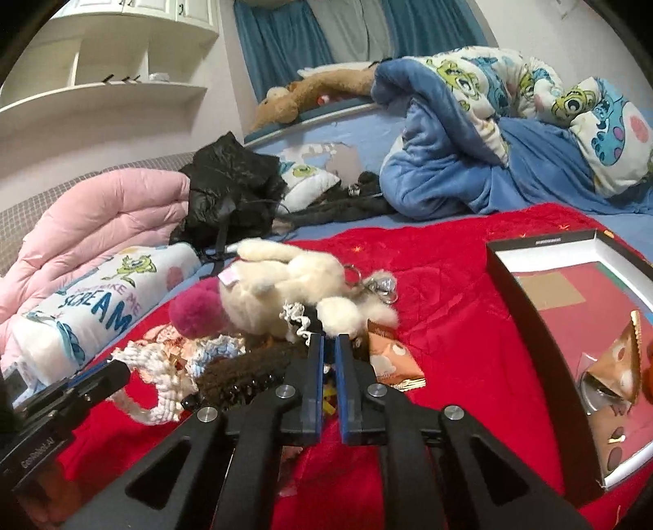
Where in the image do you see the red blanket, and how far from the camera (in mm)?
(449, 285), 295 mm

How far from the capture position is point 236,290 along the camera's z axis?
0.568ft

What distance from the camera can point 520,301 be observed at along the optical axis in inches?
6.86

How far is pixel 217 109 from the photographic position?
4.022ft

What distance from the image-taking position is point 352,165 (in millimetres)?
1136

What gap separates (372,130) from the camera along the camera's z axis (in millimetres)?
1016

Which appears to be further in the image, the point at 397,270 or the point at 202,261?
the point at 202,261

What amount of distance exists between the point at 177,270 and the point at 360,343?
2.027ft

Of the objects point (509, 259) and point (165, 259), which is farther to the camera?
point (165, 259)

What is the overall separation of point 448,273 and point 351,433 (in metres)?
0.311

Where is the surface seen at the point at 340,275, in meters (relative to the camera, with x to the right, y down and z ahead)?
(0.013, -0.001, 0.211)

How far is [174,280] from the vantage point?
590mm

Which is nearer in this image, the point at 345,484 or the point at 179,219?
the point at 345,484

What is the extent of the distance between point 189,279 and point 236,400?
58.5cm

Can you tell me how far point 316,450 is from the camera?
13.8 cm

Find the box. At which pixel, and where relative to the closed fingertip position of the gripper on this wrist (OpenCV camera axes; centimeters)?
(526, 321), offset (16.9, 0.2, 3.0)

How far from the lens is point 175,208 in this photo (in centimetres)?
91.8

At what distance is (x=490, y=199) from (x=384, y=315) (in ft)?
1.853

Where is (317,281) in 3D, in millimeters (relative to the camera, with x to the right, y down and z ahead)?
(-6, 4, 196)
